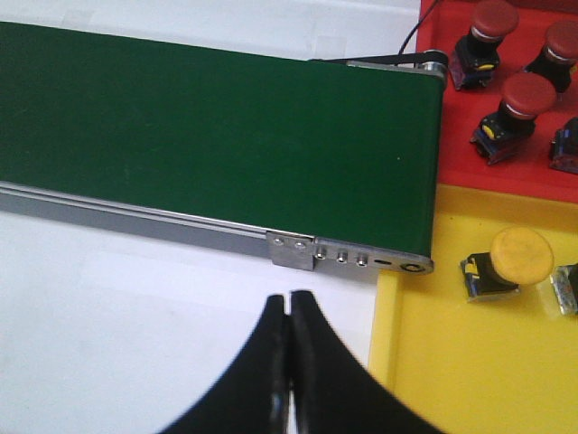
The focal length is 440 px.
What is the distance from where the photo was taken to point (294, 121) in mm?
338

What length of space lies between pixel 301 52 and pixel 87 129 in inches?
8.87

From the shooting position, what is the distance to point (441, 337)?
336 mm

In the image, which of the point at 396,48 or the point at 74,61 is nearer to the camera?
the point at 74,61

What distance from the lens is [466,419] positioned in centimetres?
31.2

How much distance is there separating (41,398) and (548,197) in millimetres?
412

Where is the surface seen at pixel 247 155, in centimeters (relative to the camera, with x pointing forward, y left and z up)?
(32.8, 2.8, 3.8)

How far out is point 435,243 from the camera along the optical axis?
0.367m

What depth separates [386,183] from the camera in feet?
1.030

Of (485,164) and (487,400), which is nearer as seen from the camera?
(487,400)

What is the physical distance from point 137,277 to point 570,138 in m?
0.368

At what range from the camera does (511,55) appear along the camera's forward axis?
17.35 inches

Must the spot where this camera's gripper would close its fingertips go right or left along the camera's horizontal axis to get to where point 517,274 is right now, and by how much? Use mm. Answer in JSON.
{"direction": "right", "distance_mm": 141}

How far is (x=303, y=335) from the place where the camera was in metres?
0.089

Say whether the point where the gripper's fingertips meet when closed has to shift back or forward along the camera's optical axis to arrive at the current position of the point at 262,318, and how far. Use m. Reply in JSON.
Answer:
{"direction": "back", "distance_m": 0.019}

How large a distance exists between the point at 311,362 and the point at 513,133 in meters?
0.340

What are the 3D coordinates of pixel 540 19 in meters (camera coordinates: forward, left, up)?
(0.458, -0.260, 0.191)

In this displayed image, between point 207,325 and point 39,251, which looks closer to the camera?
point 207,325

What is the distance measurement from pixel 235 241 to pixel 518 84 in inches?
9.88

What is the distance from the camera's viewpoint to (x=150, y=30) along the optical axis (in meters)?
0.479

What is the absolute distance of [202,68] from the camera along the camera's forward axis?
1.187 feet

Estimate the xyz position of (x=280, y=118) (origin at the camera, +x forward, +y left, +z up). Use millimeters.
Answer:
(340, 4, 67)

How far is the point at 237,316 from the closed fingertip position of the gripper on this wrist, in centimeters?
24.5

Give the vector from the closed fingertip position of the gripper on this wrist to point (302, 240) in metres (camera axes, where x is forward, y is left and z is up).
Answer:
(0.186, -0.008, 0.009)

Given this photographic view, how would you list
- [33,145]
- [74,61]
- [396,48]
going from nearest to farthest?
1. [33,145]
2. [74,61]
3. [396,48]

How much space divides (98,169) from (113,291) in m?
0.103

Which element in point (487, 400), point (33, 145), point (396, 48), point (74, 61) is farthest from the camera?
point (396, 48)
